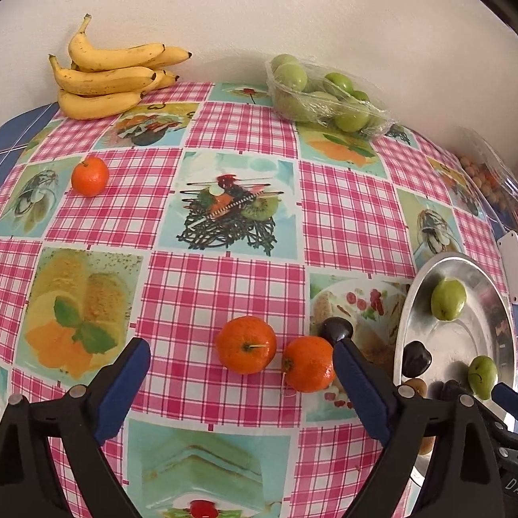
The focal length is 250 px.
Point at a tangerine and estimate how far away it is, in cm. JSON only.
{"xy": [246, 342], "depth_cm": 13.7}
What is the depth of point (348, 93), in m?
0.246
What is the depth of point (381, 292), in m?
0.187
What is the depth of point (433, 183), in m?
0.256
